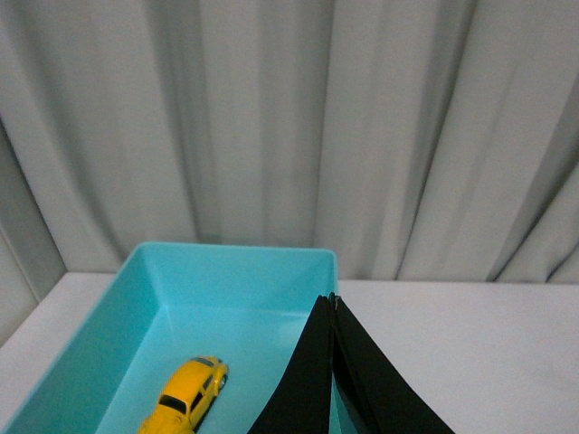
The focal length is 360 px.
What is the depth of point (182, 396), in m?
0.334
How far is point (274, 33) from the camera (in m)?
0.345
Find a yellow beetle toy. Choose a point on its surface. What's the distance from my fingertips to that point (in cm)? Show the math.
Where the fingertips would meet: at (320, 298), depth ≈ 10.2 cm
Yellow beetle toy: at (187, 398), depth ≈ 33.4 cm
Ahead = object depth − fingertip depth = 33.4 − 10.2 = 23.2 cm
Right of the fingertips ≈ -10.3 cm
Down from the fingertips ≈ 14.3 cm
Straight-line distance = √(ahead² + right² + down²) = √(23.2² + (-10.3)² + 14.3²) = 29.1 cm
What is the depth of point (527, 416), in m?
0.371
